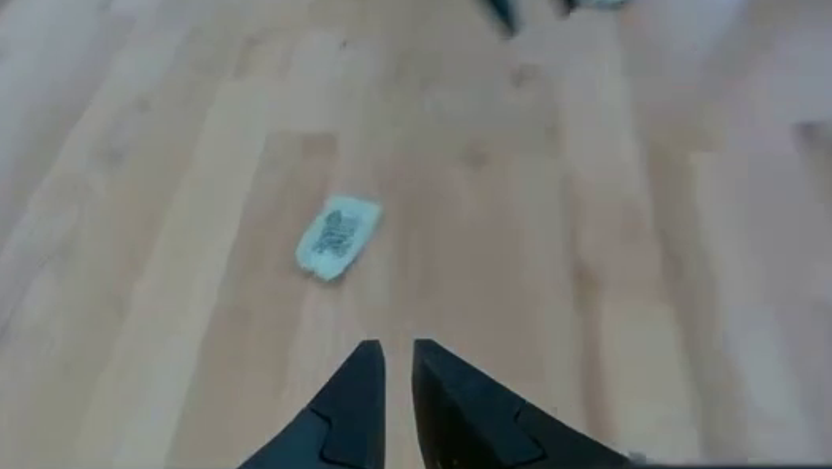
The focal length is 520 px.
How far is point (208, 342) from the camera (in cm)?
26.0
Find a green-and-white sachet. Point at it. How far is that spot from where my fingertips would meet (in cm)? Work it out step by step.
Where the fingertips would meet: pixel (393, 356), depth ≈ 11.0 cm
Green-and-white sachet: pixel (338, 236), depth ≈ 28.8 cm
Ahead = object depth - fingertip depth = 28.8 - 11.0 = 17.8 cm
Right of the fingertips ≈ -1.4 cm
Down from the fingertips ≈ -3.6 cm
Straight-line distance = sqrt(ahead^2 + right^2 + down^2) = sqrt(17.8^2 + (-1.4)^2 + (-3.6)^2) = 18.2 cm
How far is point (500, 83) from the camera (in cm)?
35.1
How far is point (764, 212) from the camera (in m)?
0.28
